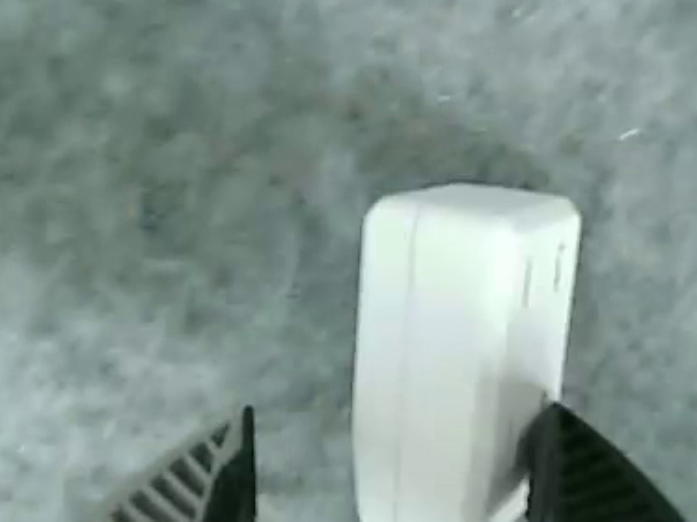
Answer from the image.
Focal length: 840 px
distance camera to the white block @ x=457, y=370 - 10.9 centimetres
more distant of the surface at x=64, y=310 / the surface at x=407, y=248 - the surface at x=64, y=310
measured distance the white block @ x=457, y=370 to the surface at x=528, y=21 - 5.2 centimetres
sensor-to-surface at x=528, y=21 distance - 12.3 centimetres
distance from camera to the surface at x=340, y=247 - 13.5 centimetres
